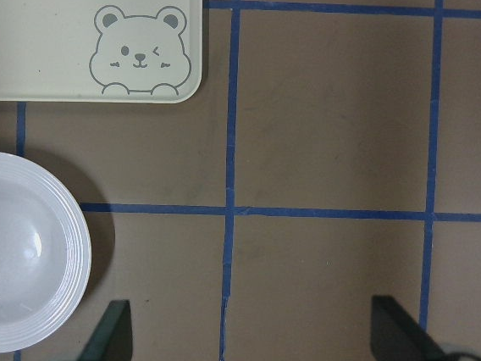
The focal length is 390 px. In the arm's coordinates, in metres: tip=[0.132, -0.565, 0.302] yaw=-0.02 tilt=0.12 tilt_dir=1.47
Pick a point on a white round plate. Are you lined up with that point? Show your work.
White round plate: at (19, 248)
Going straight down, the gripper lands at: (228, 220)
Gap right in the picture ~ -0.240 m
Gap up in the picture ~ -0.029 m
Picture right, in the arm's axes = (cos(yaw), sin(yaw)) = (cos(-0.02), sin(-0.02)) = (1.000, -0.020)
Picture up, in the arm's axes = (-sin(yaw), cos(yaw)) = (0.020, 1.000)
Move = gap right * picture right + gap up * picture up = -0.240 * (1.000, -0.020) + (-0.029) * (0.020, 1.000) = (-0.241, -0.024) m
New position = tip + move = (0.132, -0.565) + (-0.241, -0.024) = (-0.109, -0.589) m
Length of the move = sqrt((-0.241)**2 + (-0.024)**2) = 0.242 m
Lined up (within 0.02 m)? 0.242 >= 0.02, so no
